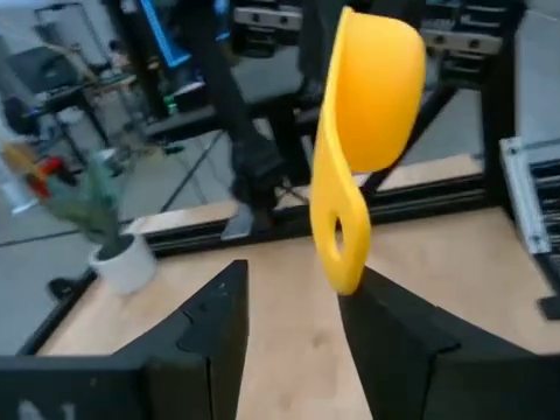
> What's the depth to pixel (518, 326), in cm? Number only.
40.0
> Pixel (308, 341) vs pixel (124, 88): is the first one nearer the camera?
yes
> Is pixel (264, 30) less than 40 cm from the camera?
yes
> Pixel (422, 184) and pixel (371, 106): which of them is farther from the lens?
pixel (422, 184)
